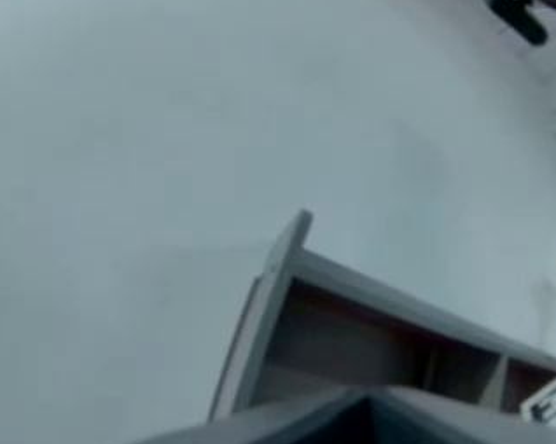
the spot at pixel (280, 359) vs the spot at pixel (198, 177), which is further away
The spot at pixel (198, 177) is further away.
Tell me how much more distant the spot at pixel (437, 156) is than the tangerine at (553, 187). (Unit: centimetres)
No tangerine in view, so I can't say.
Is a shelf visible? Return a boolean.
True
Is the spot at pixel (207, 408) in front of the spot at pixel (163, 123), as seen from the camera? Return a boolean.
True
